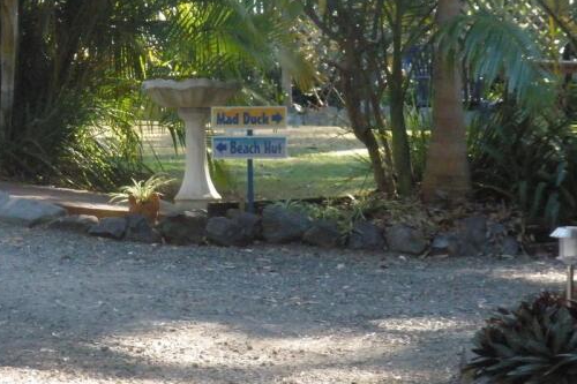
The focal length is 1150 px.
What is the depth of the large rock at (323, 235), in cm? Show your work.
Endpoints: (302, 238), (344, 238)
True size ≈ 34.8 cm
Size in the image = 344 − 302 = 42 px
Depth = focal length × true size ÷ size in the image = 1150 × 34.8 ÷ 42 = 952.9 cm
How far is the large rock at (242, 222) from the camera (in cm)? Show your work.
Endpoints: (226, 216), (259, 216)
True size ≈ 28.3 cm
Size in the image = 259 − 226 = 33 px
Depth = focal length × true size ÷ size in the image = 1150 × 28.3 ÷ 33 = 986.2 cm
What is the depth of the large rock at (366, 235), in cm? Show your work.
Endpoints: (347, 242), (384, 242)
True size ≈ 31.0 cm
Size in the image = 384 − 347 = 37 px
Depth = focal length × true size ÷ size in the image = 1150 × 31.0 ÷ 37 = 963.5 cm
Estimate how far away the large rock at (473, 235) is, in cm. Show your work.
Endpoints: (473, 215), (473, 255)
True size ≈ 32.4 cm
Size in the image = 255 − 215 = 40 px
Depth = focal length × true size ÷ size in the image = 1150 × 32.4 ÷ 40 = 931.5 cm
